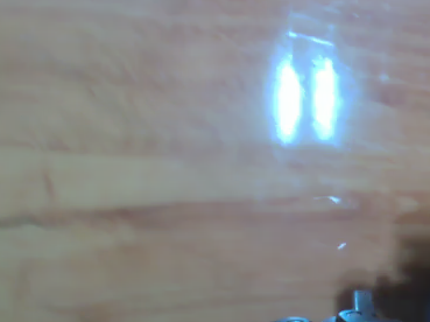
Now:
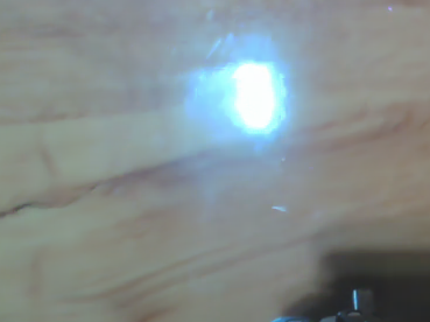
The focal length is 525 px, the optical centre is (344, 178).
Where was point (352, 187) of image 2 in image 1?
[305, 257]
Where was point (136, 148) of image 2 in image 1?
[126, 188]
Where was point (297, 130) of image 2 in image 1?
[266, 197]
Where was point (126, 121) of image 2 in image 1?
[122, 164]
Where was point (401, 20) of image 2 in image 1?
[378, 117]
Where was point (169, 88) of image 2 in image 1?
[163, 141]
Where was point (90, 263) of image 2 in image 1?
[70, 277]
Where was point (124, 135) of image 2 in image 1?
[118, 175]
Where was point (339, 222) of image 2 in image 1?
[287, 286]
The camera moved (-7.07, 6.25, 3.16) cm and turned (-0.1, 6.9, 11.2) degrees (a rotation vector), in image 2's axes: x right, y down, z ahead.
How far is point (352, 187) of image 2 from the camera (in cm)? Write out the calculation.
Match in image 1: (305, 257)
Lens distortion: small
Without the rotation = (305, 257) rotated by (0.1, -6.9, -11.2) degrees = (257, 270)
Shift in x = 257 - 352 = -95 px
Pixels from centre = 257 - 344 = -87 px
Depth = (focal length · move right - pixels from centre · move ahead) / shift = (525 · (-7.07) - (-87) · 3.16) / (-95) = (-3711.75 - (-274.92)) / (-95) = -3436.83 / (-95) = 36.2 cm
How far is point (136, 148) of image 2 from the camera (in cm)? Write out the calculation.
Match in image 1: (126, 188)
Lens distortion: small
Without the rotation = (126, 188) rotated by (0.1, -6.9, -11.2) degrees = (55, 239)
Shift in y = 239 - 148 = 91 px
Pixels from centre = 239 - 178 = 61 px
Depth = (focal length · move down - pixels from centre · move ahead) / shift = (525 · 6.25 - 61 · 3.16) / 91 = (3281.25 - 192.76) / 91 = 3088.49 / 91 = 33.9 cm
